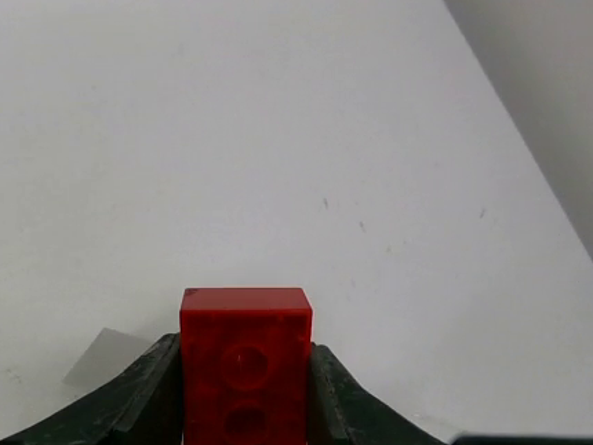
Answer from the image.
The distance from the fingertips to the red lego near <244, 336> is 2 cm.
